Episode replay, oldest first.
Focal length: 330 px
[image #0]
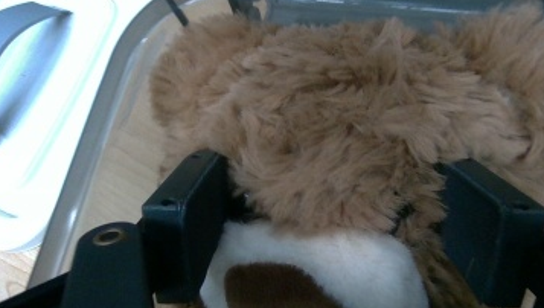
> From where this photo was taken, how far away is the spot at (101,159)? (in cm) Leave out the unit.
25.0
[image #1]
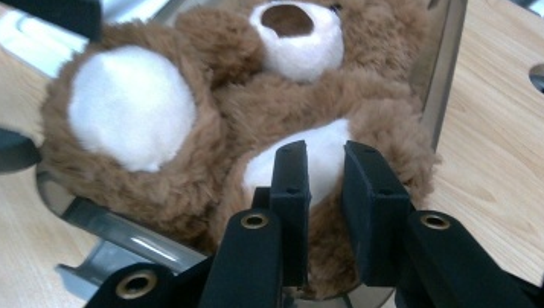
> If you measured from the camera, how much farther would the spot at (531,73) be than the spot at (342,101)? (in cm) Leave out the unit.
18.4
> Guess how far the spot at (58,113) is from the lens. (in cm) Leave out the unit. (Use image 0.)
26.7
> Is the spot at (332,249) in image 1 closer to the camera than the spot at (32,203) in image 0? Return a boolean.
True
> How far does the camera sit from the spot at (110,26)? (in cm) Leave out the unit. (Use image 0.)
28.0
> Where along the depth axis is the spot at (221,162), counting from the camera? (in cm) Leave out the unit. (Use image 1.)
16.1
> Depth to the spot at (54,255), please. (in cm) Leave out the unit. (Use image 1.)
25.7
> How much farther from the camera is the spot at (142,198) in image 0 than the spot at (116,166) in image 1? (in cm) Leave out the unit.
8.7
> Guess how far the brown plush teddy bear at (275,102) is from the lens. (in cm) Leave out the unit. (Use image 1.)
18.0
